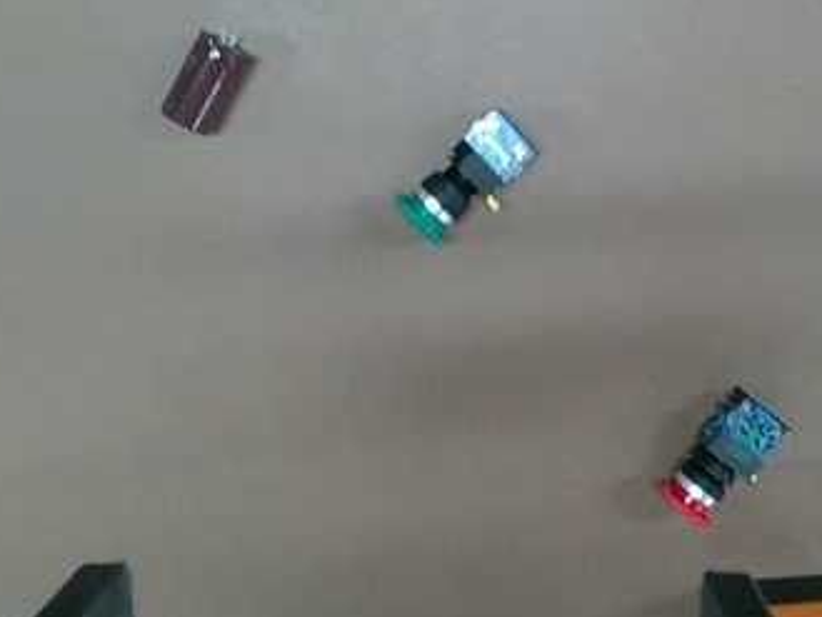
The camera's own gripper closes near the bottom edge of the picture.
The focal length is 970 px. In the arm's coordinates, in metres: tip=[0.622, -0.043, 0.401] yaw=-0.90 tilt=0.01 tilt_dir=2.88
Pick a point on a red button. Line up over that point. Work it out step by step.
Red button: pixel (720, 460)
Where the gripper would land: (469, 257)
Error right in the picture ≈ 0.143 m
Error up in the picture ≈ -0.117 m
Picture right, in the arm's axes = (cos(yaw), sin(yaw)) = (cos(-0.90), sin(-0.90)) = (0.622, -0.783)
Picture up, in the arm's axes = (-sin(yaw), cos(yaw)) = (0.783, 0.622)
Move = error right · picture right + error up · picture up = 0.143 · (0.622, -0.783) + (-0.117) · (0.783, 0.622) = (-0.003, -0.185) m
New position = tip + move = (0.622, -0.043) + (-0.003, -0.185) = (0.619, -0.228) m
Distance to move = √((-0.003)² + (-0.185)²) = 0.185 m
Lined up before the move (within 0.02 m)? 0.185 ≥ 0.02, so no
